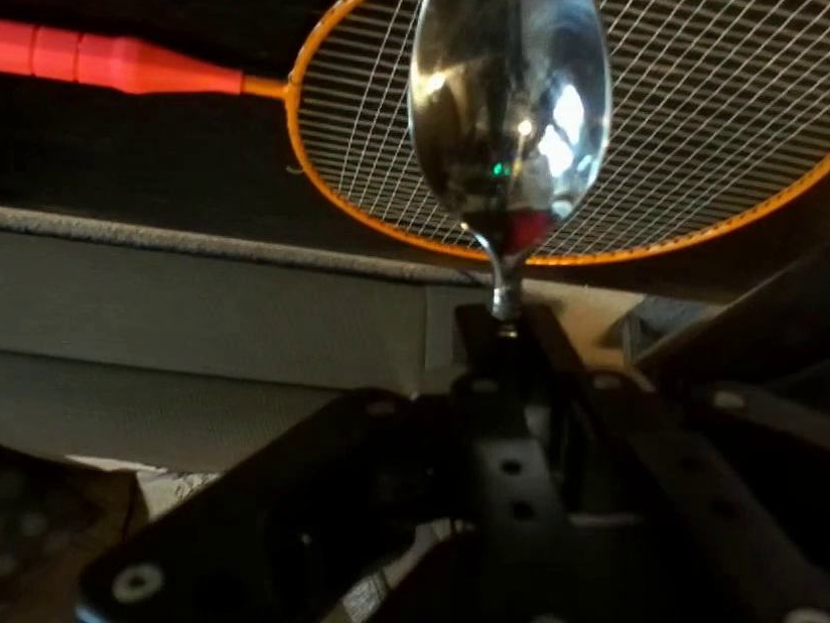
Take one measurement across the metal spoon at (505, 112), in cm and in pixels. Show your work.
Real size: about 4.2 cm
Opposite edges: (410, 112), (609, 112)
Size in the image = 609 - 410 = 199 px
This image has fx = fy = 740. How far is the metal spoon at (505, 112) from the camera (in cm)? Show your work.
Distance = focal length * real size / size in the image = 740 * 4.2 / 199 = 15.6 cm
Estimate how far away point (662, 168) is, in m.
0.405
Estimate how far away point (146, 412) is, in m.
1.168
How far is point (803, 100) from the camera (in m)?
0.349
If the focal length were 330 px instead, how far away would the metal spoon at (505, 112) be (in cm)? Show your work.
Distance = focal length * real size / size in the image = 330 * 4.2 / 199 = 7.0 cm
